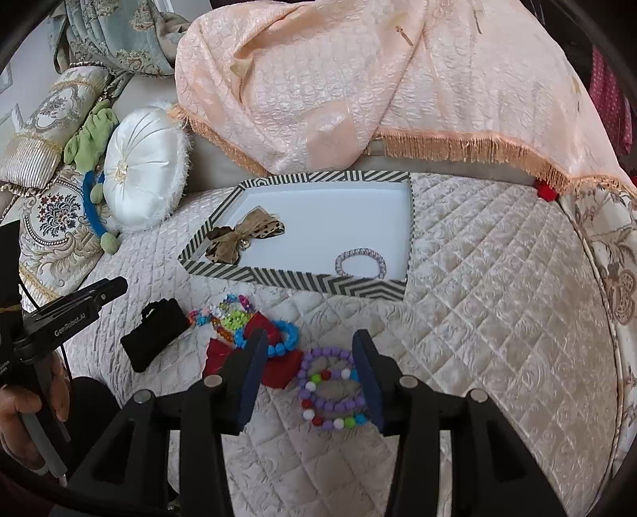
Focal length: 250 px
From the camera's point of view, which is nearer: the surface at (286, 128) or the striped tray at pixel (279, 278)?
striped tray at pixel (279, 278)
Camera-to-red bow at pixel (275, 358) range (cm)?
21.8
Does the quilted cover at pixel (498, 298) fall at a range of less than 9.4 centimeters from the camera?
No
The leopard-print bow at pixel (243, 235) or the white round cushion at pixel (143, 171), which one's closer?
leopard-print bow
depth check: the surface at (388, 270) vs the surface at (136, 127), which is farther
surface at (136, 127)
I want to know how far the peach fringed bedspread at pixel (358, 80) is from the camera. Give it in cm.
32.2
Find out if the surface at (349, 150) is farther than 90 centimeters from the camera
No
What's the distance from my viewpoint to the surface at (144, 139) (cm)?
44.5
